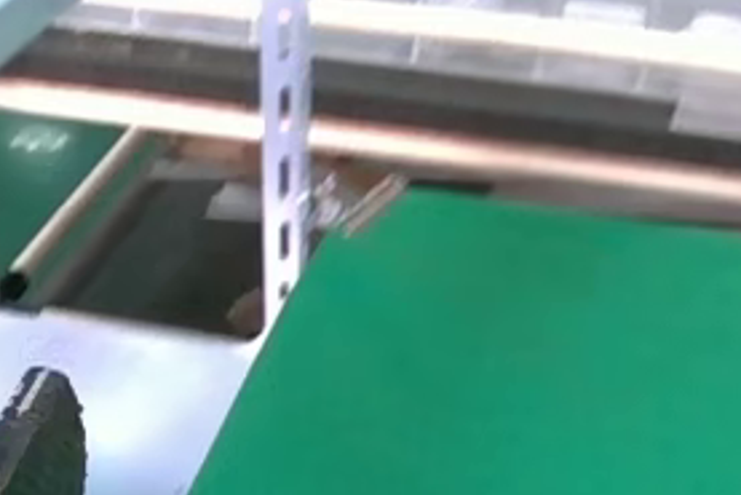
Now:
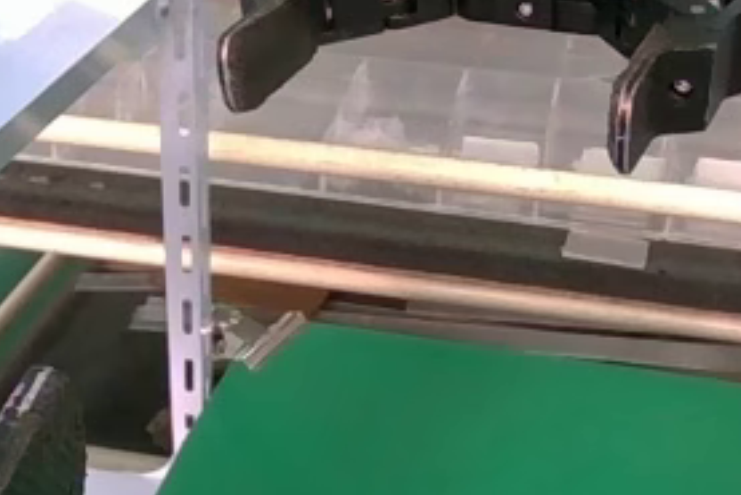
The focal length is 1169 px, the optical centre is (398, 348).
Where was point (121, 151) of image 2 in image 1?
[207, 17]
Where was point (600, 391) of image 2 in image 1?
[720, 261]
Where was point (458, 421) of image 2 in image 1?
[571, 289]
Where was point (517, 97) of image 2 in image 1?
out of view
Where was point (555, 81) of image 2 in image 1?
out of view
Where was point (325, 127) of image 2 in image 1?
out of view
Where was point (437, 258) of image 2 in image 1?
[536, 130]
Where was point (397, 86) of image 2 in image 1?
out of view
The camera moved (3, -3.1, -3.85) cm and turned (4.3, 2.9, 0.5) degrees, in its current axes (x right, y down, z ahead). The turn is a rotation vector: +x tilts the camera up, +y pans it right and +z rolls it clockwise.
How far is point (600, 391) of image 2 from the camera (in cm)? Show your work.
Same point in image 1: (720, 261)
Lens distortion: small
Without the rotation = (720, 261) rotated by (-4.3, -2.9, -0.5) degrees = (656, 347)
Disparity in x = 656 − 600 = 56 px
Pixels from centre = 656 − 398 = 258 px
Depth = (focal length × move right − pixels from centre × move ahead) ÷ disparity = (1169 × 3 − 258 × (-3.85)) ÷ 56 = (3507 − (-993.3)) ÷ 56 = 4500.3 ÷ 56 = 80.4 cm
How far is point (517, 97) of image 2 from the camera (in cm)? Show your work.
Same point in image 1: out of view, so can't triangulate
Depth by eye ≈ 118.3 cm
